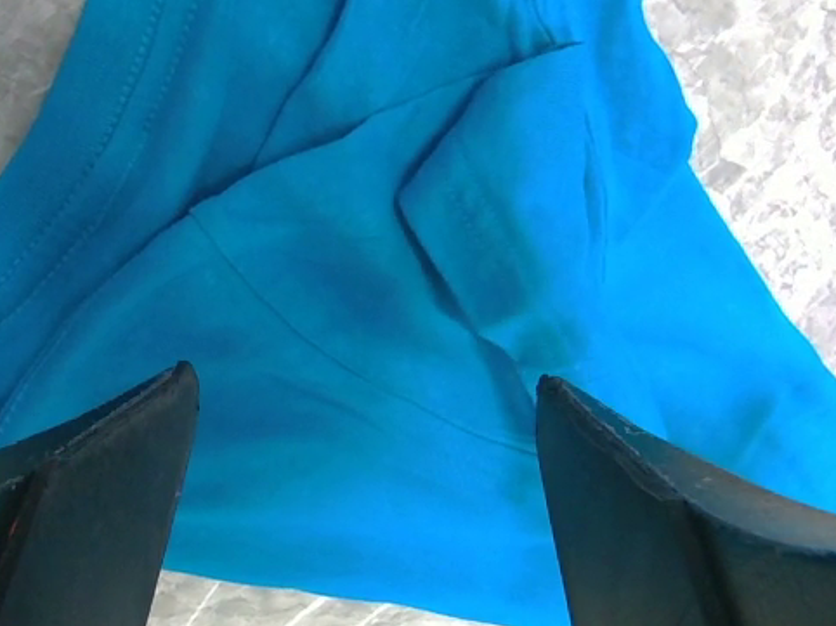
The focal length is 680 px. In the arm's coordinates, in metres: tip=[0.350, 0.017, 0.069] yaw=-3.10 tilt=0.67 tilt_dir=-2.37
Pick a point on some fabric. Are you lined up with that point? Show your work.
Fabric: pixel (352, 158)
Where the gripper would land, going straight down: (279, 300)
Offset right in the image ~ 0.022 m
Offset up in the image ~ 0.038 m
Image right, in the arm's axes = (cos(yaw), sin(yaw)) = (cos(-3.10), sin(-3.10)) = (-0.999, -0.042)
Image up, in the arm's axes = (-sin(yaw), cos(yaw)) = (0.042, -0.999)
Move = offset right * image right + offset up * image up = 0.022 * (-0.999, -0.042) + 0.038 * (0.042, -0.999) = (-0.020, -0.039) m
New position = tip + move = (0.350, 0.017) + (-0.020, -0.039) = (0.330, -0.022) m
Distance to move = sqrt((-0.020)**2 + (-0.039)**2) = 0.044 m
Lined up (within 0.02 m)? 0.044 >= 0.02, so no
